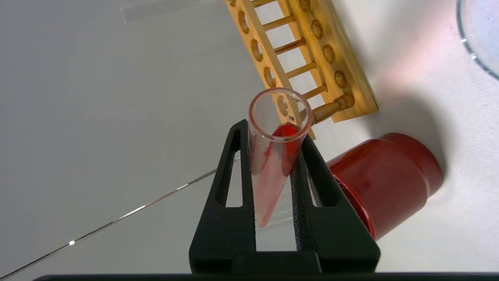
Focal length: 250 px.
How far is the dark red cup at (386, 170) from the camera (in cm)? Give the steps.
Physical size ≈ 7.3 cm
Edge pixels: (367, 140), (414, 213)
Size in pixels = √((414 − 367)² + (213 − 140)²) = 87 px
Distance = focal length × physical size / size in pixels = 250 × 7.3 / 87 = 21.0 cm
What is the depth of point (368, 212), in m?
0.192
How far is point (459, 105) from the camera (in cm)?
18.4
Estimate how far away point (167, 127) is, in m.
0.412
